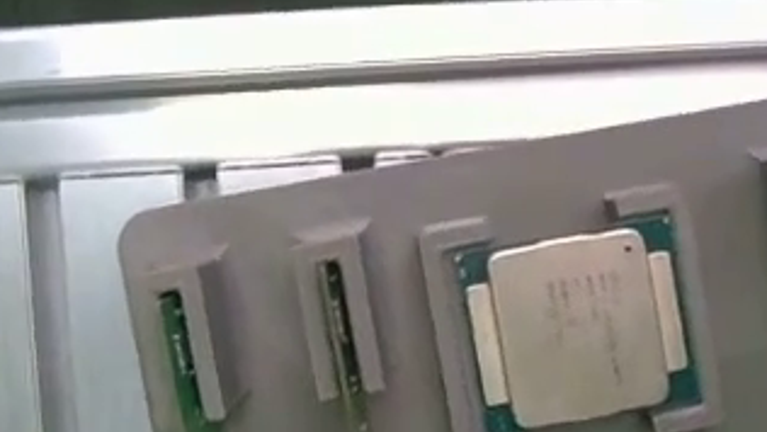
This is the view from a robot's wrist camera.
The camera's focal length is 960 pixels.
How far away does the square silver processor chip at pixel [571, 297] sit from the point where this was shot?
=> Approximately 22.4 centimetres
Do you know how wide the square silver processor chip at pixel [571, 297] is?
=> Approximately 3.7 centimetres
